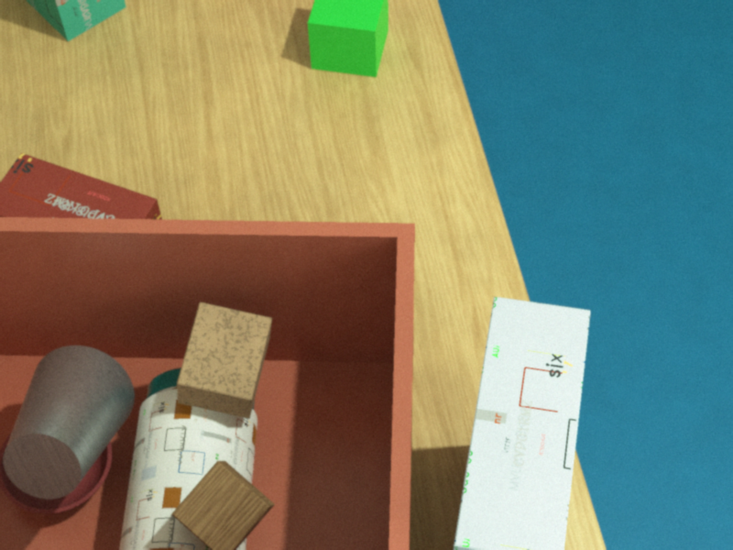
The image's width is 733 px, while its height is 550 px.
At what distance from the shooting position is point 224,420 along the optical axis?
2.914ft

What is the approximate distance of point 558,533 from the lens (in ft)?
2.315

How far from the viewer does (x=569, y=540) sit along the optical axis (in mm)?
918

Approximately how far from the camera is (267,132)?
1.131m

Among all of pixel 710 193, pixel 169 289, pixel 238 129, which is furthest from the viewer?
pixel 710 193

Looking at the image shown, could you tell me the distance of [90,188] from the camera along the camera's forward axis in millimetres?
1001

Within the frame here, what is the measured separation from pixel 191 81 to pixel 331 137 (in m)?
0.143

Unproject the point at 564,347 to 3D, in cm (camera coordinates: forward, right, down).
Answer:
(77.0, 11.7, 4.3)

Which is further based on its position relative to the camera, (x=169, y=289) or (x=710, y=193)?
(x=710, y=193)

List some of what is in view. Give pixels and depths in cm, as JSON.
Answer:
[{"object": "cube", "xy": [348, 35], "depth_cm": 112.4}, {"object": "box", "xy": [224, 360], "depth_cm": 86.7}]

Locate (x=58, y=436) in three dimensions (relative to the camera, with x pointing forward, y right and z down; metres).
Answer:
(0.837, -0.198, 0.104)

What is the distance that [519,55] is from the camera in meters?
2.147

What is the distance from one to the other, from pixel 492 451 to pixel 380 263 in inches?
7.68

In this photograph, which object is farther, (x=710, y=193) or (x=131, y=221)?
(x=710, y=193)

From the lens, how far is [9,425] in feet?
3.199

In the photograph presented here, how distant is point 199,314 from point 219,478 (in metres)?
0.127

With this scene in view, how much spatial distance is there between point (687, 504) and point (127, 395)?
3.301 ft

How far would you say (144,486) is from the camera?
33.97 inches
